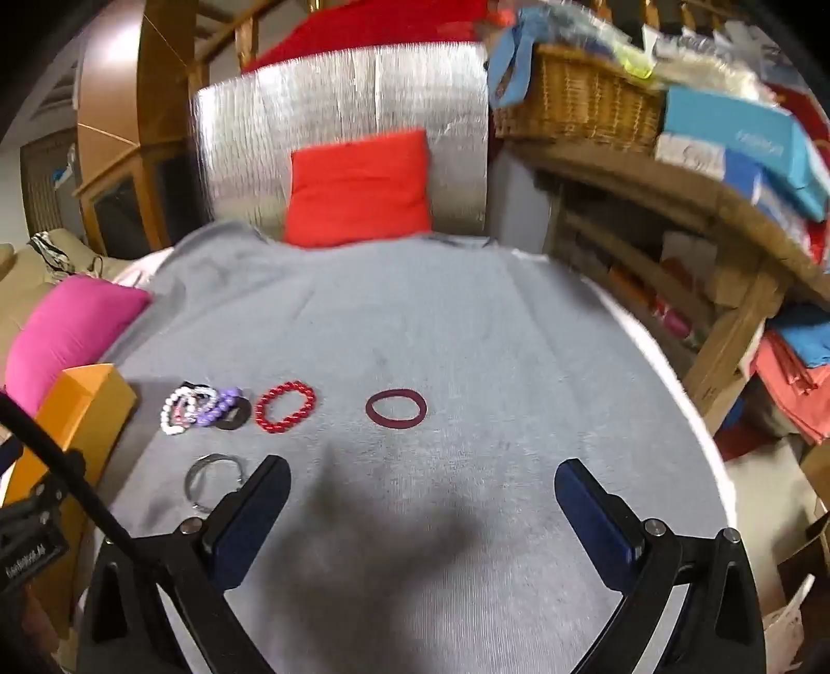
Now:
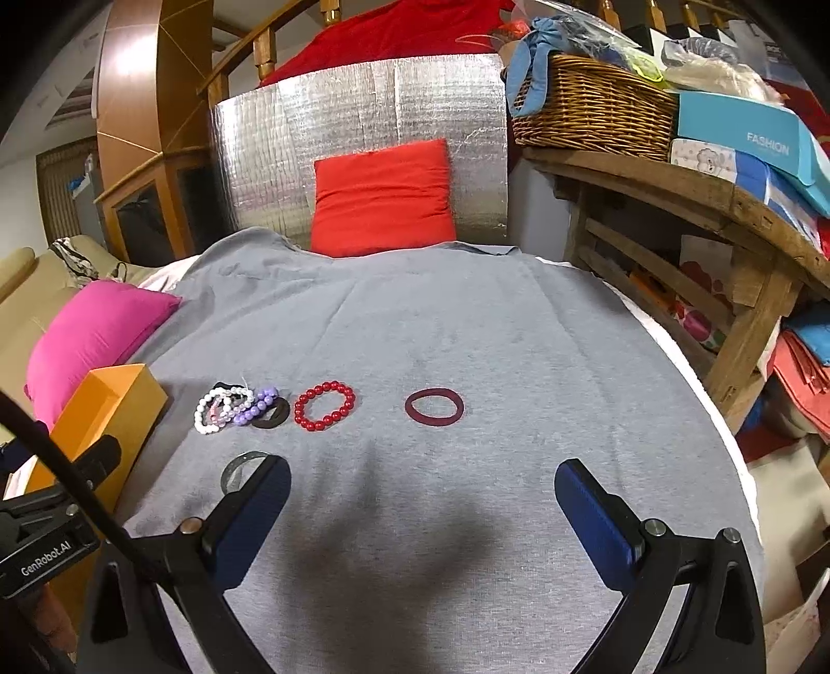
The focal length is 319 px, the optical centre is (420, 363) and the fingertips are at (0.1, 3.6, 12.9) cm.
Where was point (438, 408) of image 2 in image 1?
[400, 409]
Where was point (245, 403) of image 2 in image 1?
[208, 403]
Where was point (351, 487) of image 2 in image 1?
[308, 493]
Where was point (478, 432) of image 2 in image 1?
[440, 435]
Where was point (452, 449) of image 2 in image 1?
[412, 454]
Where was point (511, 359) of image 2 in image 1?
[478, 357]
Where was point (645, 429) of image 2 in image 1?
[619, 434]
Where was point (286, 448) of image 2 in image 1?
[246, 450]
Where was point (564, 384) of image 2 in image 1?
[532, 385]
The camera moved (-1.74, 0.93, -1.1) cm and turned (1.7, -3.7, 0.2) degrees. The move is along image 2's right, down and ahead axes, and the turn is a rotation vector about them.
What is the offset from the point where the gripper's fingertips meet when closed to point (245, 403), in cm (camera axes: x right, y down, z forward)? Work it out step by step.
Same point in image 1: (208, 403)
Lens distortion: too large to triangulate
Depth by eye ≈ 30.6 cm
Right of the camera ≈ -19.0 cm
Down from the camera ≈ 4.3 cm
From the fingertips = (right, down, depth) - fingertips = (-19.0, 4.3, 30.6) - (0.1, 3.6, 12.9) = (-19.1, 0.7, 17.7) cm
Between the fingers? no
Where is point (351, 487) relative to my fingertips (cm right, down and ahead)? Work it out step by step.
Same point in image 1: (308, 493)
Lens distortion: too large to triangulate
Depth by eye ≈ 23.5 cm
Right of the camera ≈ -5.5 cm
Down from the camera ≈ 9.8 cm
From the fingertips = (right, down, depth) - fingertips = (-5.5, 9.8, 23.5) - (0.1, 3.6, 12.9) = (-5.6, 6.2, 10.6) cm
Between the fingers? no
